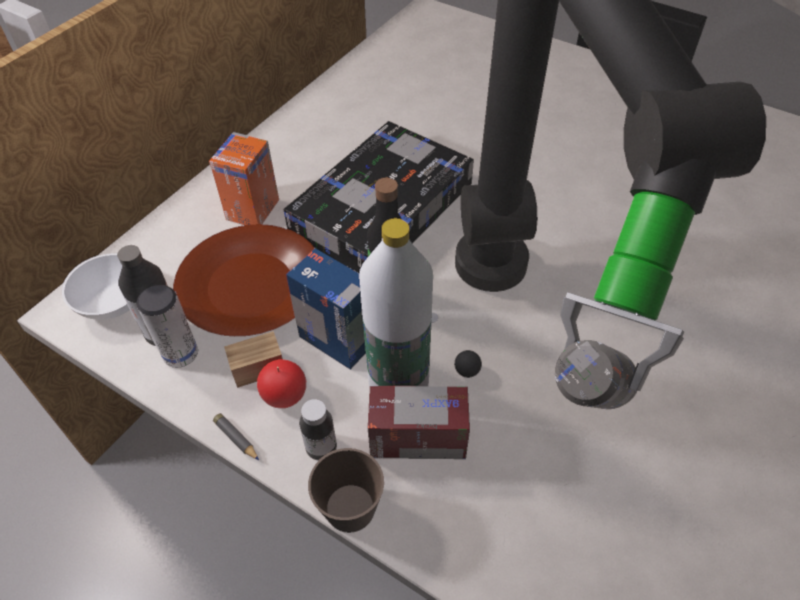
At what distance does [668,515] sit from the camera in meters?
0.888

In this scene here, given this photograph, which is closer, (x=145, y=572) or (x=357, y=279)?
(x=357, y=279)

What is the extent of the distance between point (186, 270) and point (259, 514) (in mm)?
716

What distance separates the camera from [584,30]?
2.275ft

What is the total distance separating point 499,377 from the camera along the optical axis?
1.020 m

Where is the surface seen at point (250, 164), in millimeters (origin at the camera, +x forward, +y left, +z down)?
(1122, 239, -216)

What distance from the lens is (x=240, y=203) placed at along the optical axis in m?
1.178

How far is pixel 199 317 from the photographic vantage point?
1.073 metres

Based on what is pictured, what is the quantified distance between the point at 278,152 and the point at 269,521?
826 mm

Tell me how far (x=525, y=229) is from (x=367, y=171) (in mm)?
325

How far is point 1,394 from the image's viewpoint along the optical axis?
5.947ft

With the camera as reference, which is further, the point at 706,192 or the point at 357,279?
the point at 357,279

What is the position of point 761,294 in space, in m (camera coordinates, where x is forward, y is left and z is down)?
(1.112, -0.572, -0.009)

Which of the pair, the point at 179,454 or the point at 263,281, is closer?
the point at 263,281

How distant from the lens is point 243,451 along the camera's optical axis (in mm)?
937

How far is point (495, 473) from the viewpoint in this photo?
92.6cm

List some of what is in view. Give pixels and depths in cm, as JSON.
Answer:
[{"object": "marker", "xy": [234, 435], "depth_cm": 94.8}, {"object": "block", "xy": [252, 357], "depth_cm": 99.0}]

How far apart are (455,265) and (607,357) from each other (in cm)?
53.2
